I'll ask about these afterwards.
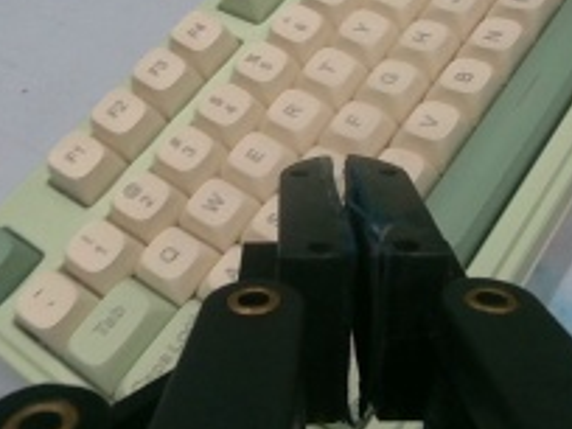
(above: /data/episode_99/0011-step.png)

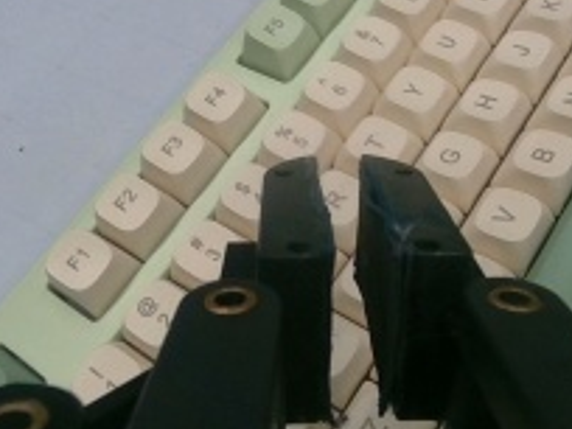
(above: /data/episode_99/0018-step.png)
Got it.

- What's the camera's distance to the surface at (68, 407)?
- 2.5 inches
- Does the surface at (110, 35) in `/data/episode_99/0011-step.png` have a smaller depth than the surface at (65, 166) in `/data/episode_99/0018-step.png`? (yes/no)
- no
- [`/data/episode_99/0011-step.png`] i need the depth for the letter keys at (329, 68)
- 7.4 inches
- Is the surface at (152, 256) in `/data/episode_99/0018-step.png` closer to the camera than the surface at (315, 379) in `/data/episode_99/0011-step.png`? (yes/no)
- no
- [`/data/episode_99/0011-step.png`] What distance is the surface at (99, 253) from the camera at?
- 6.5 inches
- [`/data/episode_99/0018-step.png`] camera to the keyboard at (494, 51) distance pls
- 6.4 inches
